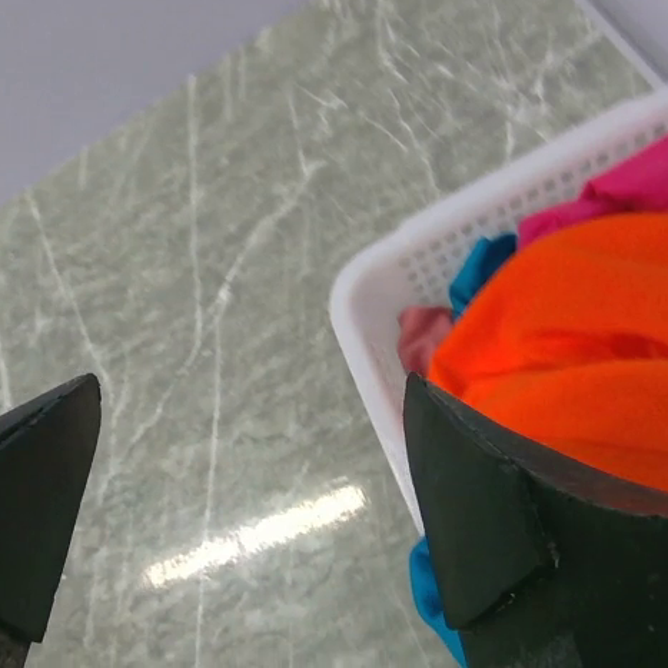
To line the gripper up with the orange cloth @ 582,346, it needs to move 5.8 inches to the right.
The approach-axis offset between the TCP and the orange cloth @ 582,346 is 3.0 inches.
